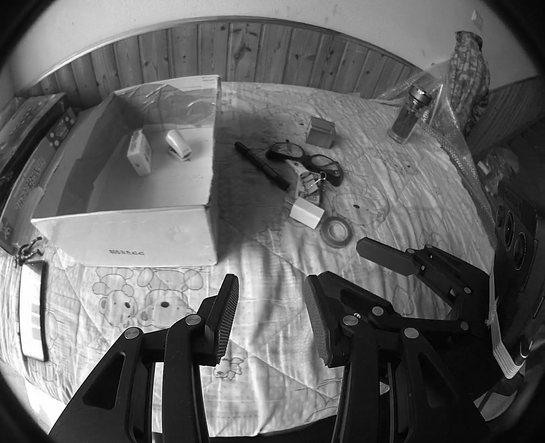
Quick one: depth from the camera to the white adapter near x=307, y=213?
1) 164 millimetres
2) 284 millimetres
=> 2)
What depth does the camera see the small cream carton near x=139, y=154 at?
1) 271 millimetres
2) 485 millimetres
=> 1)
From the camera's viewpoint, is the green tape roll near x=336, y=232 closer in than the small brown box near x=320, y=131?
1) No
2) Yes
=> 2)
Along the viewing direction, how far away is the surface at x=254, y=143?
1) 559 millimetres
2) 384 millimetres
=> 2)
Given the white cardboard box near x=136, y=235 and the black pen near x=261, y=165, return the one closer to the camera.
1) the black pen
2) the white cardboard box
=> 2)
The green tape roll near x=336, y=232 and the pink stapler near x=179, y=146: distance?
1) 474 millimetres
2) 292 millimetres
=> 2)
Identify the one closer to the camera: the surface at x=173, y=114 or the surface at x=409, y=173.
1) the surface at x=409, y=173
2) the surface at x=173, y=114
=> 2)
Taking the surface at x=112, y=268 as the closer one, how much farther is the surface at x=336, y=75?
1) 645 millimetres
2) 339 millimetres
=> 2)
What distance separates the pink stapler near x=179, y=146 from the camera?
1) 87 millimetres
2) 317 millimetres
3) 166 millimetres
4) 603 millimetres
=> 2)
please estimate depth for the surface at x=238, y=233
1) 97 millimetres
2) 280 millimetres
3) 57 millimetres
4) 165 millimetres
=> 2)
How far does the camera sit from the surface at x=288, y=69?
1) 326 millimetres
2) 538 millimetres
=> 2)
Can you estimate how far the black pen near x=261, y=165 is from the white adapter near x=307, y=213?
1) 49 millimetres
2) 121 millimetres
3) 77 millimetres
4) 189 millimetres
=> 2)
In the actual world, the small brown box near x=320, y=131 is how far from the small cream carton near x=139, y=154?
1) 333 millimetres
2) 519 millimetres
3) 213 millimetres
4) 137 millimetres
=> 1)
